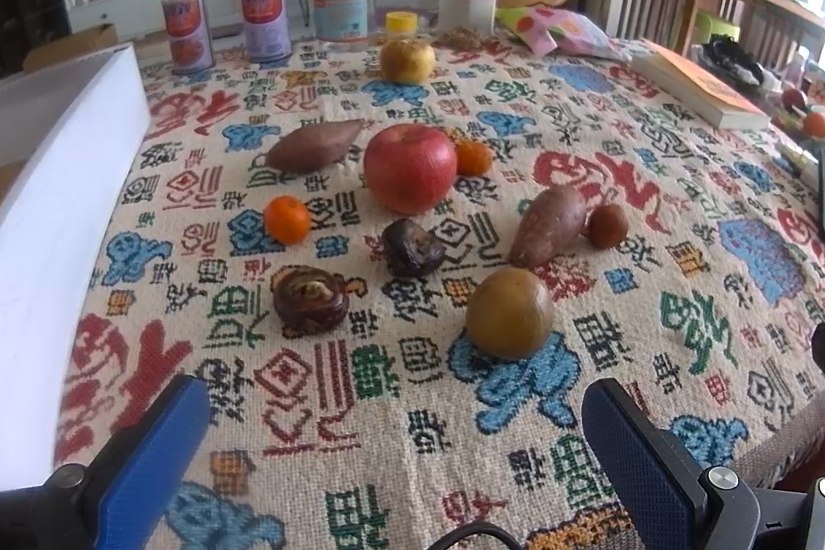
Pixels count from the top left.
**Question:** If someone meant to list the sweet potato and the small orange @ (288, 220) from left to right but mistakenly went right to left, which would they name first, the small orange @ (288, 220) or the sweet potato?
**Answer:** the sweet potato

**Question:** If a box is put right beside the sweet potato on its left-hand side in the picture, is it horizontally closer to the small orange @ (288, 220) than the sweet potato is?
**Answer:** yes

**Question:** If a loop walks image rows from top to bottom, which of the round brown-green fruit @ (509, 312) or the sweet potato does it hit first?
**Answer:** the sweet potato

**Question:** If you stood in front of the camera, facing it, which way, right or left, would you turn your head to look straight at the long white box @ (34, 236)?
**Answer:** right

